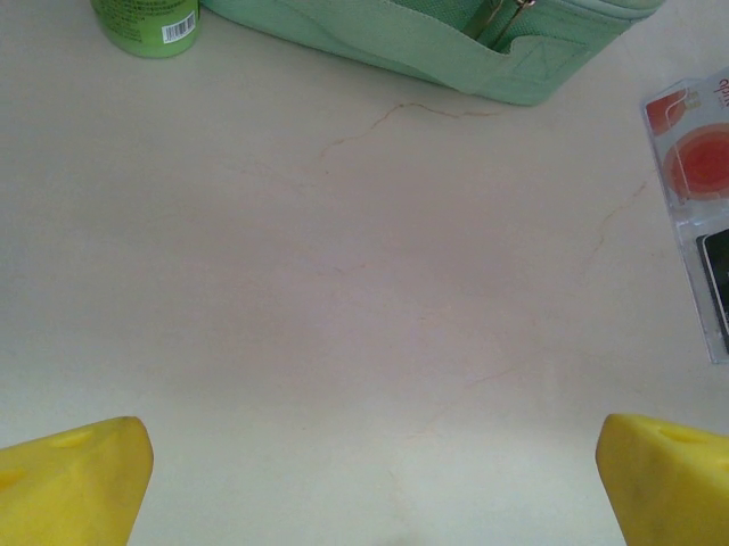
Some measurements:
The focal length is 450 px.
how far away is the green roll at pixel (145,22) from the camera in this shot
Answer: 20.4 centimetres
Which object has the greater depth, point (637,31) or point (677,314)?
Answer: point (637,31)
Looking at this photo, is point (394,465) or point (622,87) farther from where the picture was taken?
Answer: point (622,87)
